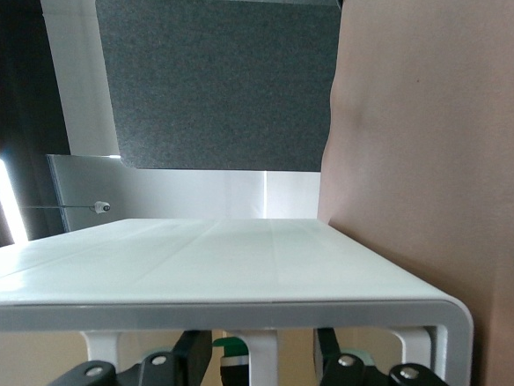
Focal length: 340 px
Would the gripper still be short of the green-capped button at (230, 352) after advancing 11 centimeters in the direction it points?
no

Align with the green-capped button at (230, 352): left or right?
Left, judging by the image.

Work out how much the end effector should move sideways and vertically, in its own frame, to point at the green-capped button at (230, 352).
Go 2.3 centimeters to the left and 3.3 centimeters down.

